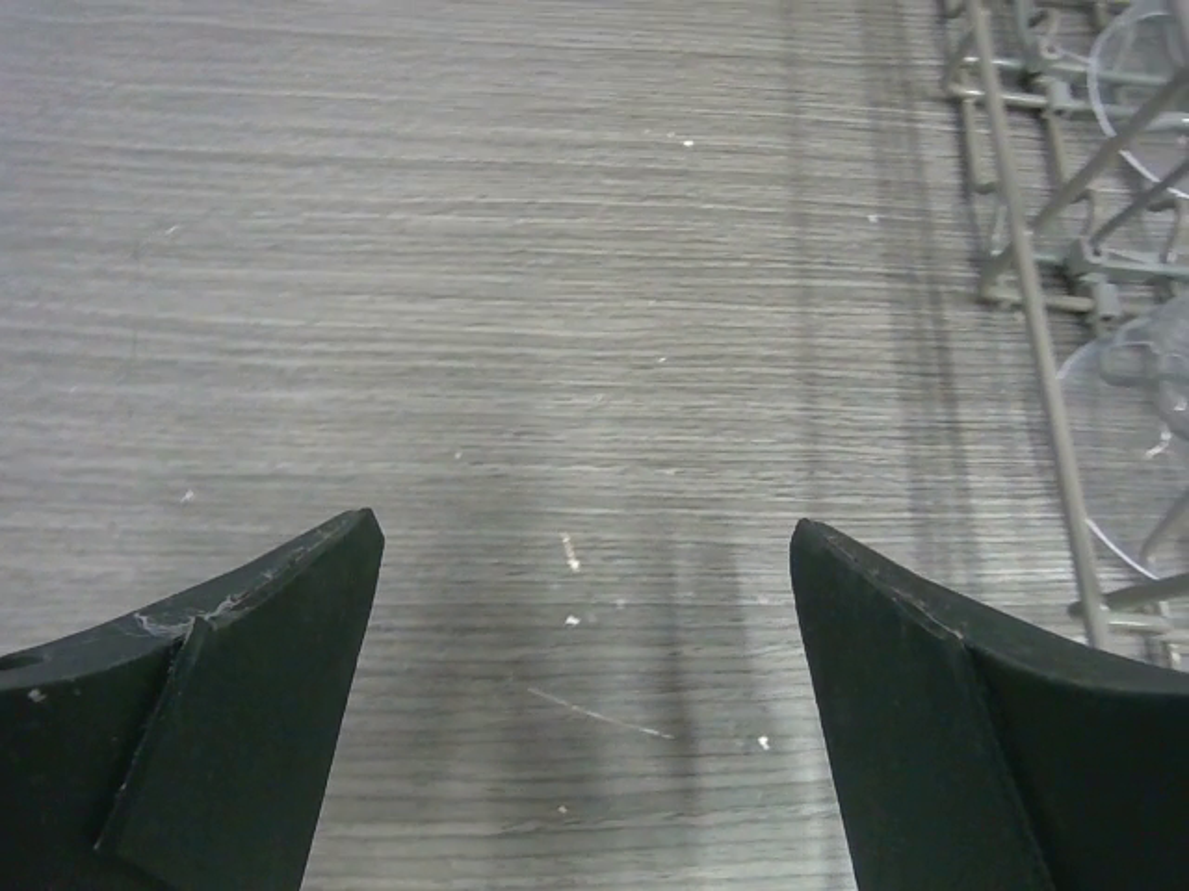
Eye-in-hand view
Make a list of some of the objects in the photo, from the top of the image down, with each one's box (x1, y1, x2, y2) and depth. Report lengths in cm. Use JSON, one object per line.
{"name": "gray wire dish rack", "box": [942, 0, 1189, 666], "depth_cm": 26.4}
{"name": "clear drinking glass", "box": [1087, 0, 1189, 184], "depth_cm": 27.9}
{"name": "clear drinking glass", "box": [1061, 295, 1189, 577], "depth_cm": 22.2}

